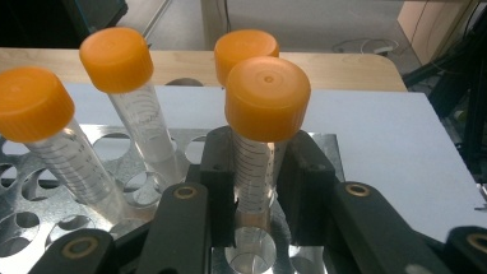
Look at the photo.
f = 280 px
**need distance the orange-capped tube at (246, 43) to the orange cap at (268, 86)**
~1.5 inches

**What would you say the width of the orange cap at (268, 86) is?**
~0.7 inches

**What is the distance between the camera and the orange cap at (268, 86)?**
~2.3 inches

